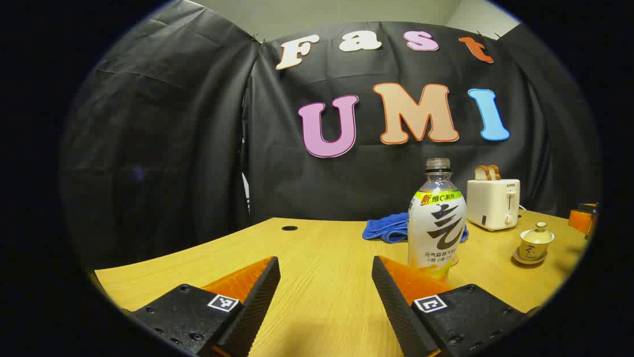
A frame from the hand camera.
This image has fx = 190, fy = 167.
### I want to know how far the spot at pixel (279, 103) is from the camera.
Estimated at 98.8 centimeters.

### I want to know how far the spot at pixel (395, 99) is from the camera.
Estimated at 75.9 centimeters.

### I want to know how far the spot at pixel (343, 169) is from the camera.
Estimated at 85.9 centimeters.

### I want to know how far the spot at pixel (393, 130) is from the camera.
Estimated at 77.0 centimeters.

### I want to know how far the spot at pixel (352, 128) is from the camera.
Estimated at 84.5 centimeters.

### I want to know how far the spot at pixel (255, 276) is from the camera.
Estimated at 10.3 centimeters.

